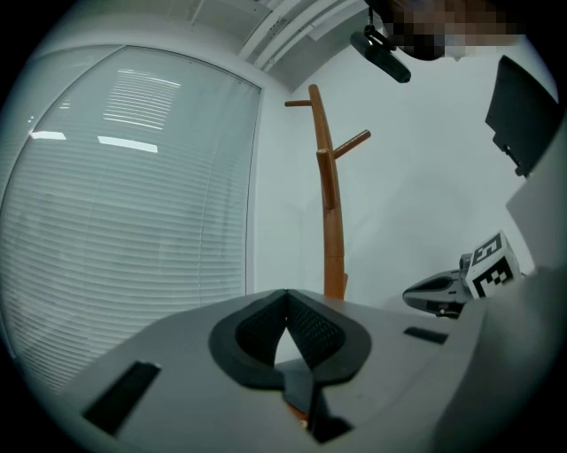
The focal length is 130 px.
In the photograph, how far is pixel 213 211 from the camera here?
0.414m

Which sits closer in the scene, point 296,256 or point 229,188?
point 229,188

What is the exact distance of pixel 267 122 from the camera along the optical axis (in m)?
0.626

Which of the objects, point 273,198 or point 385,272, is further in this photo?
point 273,198

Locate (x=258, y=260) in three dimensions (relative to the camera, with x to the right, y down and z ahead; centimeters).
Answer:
(-9.6, 12.9, 47.3)

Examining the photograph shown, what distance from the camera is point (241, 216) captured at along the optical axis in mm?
473

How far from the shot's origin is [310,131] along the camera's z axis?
689 millimetres

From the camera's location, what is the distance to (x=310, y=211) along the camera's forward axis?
636 millimetres

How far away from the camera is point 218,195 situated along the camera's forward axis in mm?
432

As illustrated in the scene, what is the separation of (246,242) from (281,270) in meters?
0.182

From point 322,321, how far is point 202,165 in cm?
53.3

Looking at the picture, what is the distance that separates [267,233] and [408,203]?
52.1 centimetres

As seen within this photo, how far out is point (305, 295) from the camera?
94mm

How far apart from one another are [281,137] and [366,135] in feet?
2.057

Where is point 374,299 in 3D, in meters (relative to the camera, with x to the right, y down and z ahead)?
(0.317, 0.263, 0.385)

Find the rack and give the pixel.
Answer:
(330, 204)

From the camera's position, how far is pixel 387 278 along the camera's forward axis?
1.213ft
